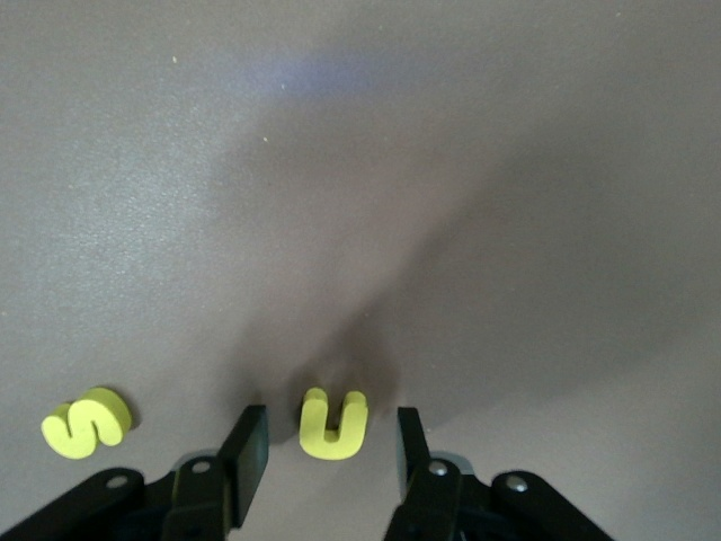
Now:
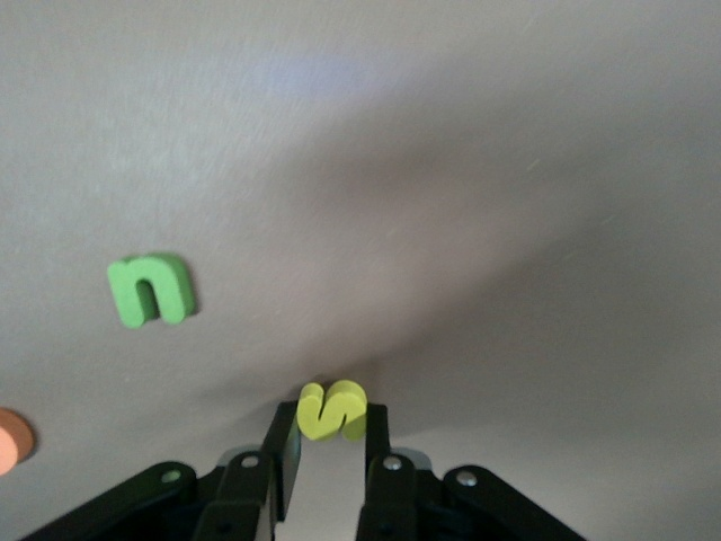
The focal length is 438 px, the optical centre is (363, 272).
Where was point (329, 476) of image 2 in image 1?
[154, 466]
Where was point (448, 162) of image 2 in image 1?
[93, 90]
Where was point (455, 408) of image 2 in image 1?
[241, 346]
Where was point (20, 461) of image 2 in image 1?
out of view
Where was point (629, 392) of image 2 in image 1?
[411, 260]
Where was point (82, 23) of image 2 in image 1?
out of view
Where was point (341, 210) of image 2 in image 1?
[12, 182]
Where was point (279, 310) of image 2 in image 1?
[8, 311]
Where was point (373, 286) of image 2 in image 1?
[88, 249]
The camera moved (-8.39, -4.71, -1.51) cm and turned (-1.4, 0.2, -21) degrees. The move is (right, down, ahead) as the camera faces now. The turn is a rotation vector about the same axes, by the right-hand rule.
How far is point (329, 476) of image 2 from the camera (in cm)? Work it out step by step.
Match in image 1: (154, 466)
Lens distortion: small
Without the rotation = (154, 466) rotated by (1.4, -0.2, 21) degrees = (100, 367)
Disparity in x = 100 - 329 = -229 px
Pixels from centre = 100 - 363 = -263 px
Depth = (focal length · move right - pixels from centre · move ahead) / disparity = (438 · (-8.39) - (-263) · (-1.51)) / (-229) = (-3674.82 - 397.13) / (-229) = -4071.95 / (-229) = 17.8 cm
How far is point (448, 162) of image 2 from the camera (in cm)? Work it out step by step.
Match in image 1: (93, 90)
Lens distortion: small
Without the rotation = (93, 90) rotated by (1.4, -0.2, 21) degrees = (174, -10)
Disparity in x = 174 - 448 = -274 px
Pixels from centre = 174 - 363 = -189 px
Depth = (focal length · move right - pixels from centre · move ahead) / disparity = (438 · (-8.39) - (-189) · (-1.51)) / (-274) = (-3674.82 - 285.39) / (-274) = -3960.21 / (-274) = 14.5 cm
